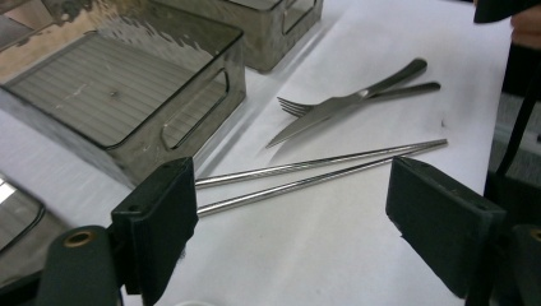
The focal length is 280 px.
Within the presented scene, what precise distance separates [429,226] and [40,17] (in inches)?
17.32

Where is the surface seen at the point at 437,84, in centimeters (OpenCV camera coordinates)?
(18.7, -7.7, 30.8)

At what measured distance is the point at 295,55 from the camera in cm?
34.8

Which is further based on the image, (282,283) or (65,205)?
(65,205)

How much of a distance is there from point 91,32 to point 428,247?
1.485 ft

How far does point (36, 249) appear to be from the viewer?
0.149 m

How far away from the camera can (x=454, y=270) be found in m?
0.065

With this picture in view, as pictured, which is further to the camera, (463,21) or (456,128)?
(463,21)

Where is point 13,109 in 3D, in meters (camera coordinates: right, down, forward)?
(-0.238, -0.041, 0.254)

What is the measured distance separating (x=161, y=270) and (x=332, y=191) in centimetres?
18.7

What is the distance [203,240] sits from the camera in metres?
0.215

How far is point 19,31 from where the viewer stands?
31.3 centimetres

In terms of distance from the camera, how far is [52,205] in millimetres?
232

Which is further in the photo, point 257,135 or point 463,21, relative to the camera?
point 463,21

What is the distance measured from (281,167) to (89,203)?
166 millimetres

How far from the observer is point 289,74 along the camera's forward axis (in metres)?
0.327

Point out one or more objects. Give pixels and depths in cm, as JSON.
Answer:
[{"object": "chopsticks", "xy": [319, 162], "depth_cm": 25.4}, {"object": "knife", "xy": [319, 115], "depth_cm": 27.4}]

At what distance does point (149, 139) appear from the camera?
0.639 ft
